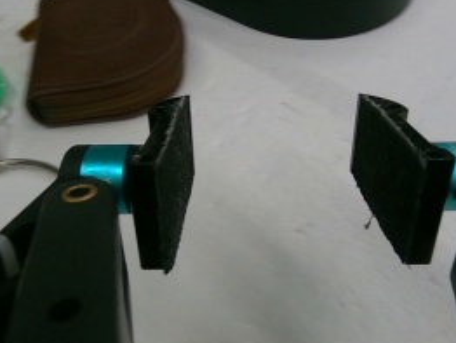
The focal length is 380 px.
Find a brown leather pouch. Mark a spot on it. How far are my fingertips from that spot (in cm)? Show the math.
Where the fingertips would meet: at (273, 167), depth ≈ 11.2 cm
Brown leather pouch: at (107, 70), depth ≈ 19.1 cm
Ahead = object depth - fingertip depth = 19.1 - 11.2 = 7.9 cm
Right of the fingertips ≈ -7.8 cm
Down from the fingertips ≈ -4.5 cm
Straight-line distance = sqrt(ahead^2 + right^2 + down^2) = sqrt(7.9^2 + (-7.8)^2 + (-4.5)^2) = 12.0 cm
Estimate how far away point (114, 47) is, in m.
0.202
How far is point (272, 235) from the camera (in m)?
0.159
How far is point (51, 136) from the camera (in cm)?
20.1
